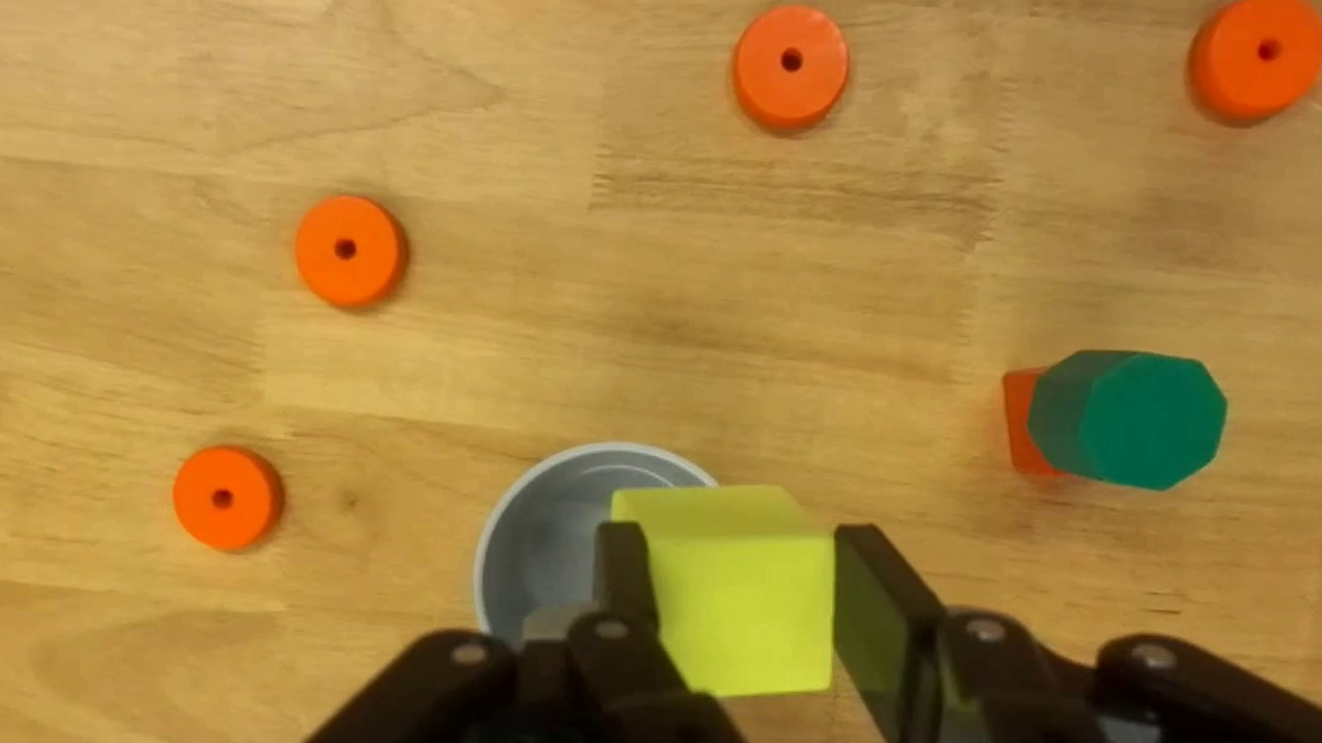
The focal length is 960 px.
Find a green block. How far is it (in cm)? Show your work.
Location: (1152, 421)
Endpoints: (1116, 484), (1138, 352)
Size in pixels = √((1138 − 1116)² + (484 − 352)²) = 134 px
Real size ≈ 3.6 cm
Distance from the camera = focal length × real size / size in pixels = 960 × 3.6 / 134 = 25.8 cm
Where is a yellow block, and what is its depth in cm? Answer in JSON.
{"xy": [748, 616], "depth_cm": 16.7}
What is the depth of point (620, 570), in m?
0.147
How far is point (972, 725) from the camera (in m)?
0.107
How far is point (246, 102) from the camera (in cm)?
33.0
